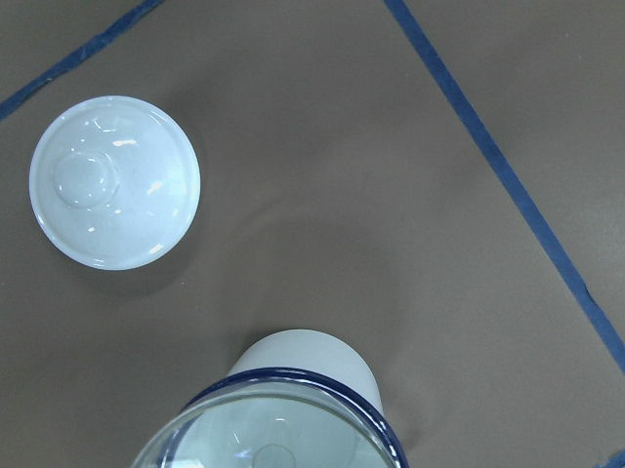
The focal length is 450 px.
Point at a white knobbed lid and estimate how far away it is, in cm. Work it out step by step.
Position in the image: (114, 182)
Endpoints: (52, 121), (175, 244)
Apparent size = √((175 − 52)² + (244 − 121)²) = 174 px
Real size ≈ 10.6 cm
Distance = focal length × real size / apparent size = 450 × 10.6 / 174 = 27.4 cm
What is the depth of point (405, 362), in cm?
28.2
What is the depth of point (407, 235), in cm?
27.9
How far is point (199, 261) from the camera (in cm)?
28.9
